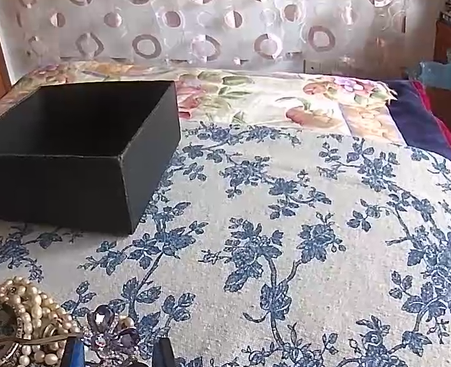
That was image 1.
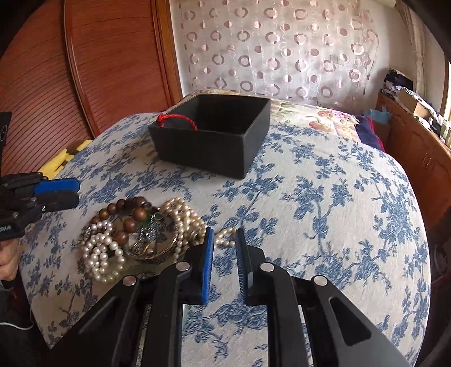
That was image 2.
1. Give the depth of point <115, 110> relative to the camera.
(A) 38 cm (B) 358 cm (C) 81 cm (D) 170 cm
C
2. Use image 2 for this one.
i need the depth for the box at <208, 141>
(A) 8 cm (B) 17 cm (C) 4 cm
B
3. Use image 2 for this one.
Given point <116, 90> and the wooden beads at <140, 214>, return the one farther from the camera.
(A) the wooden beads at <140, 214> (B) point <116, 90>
B
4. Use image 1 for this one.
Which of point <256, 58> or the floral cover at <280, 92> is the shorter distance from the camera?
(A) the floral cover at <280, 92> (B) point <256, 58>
A
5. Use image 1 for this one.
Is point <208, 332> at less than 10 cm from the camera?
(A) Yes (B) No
B
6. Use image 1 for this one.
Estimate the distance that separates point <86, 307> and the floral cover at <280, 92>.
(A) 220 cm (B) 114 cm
B
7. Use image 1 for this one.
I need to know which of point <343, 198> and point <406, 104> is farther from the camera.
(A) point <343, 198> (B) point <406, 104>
B
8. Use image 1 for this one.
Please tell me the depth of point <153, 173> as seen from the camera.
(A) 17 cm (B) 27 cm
B
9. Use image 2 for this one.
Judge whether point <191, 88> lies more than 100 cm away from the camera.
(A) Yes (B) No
A
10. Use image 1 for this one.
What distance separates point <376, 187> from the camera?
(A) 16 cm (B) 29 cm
B
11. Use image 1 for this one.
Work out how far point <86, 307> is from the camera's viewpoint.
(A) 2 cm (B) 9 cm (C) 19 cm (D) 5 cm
C
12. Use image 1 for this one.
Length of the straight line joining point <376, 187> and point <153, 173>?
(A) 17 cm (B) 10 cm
A
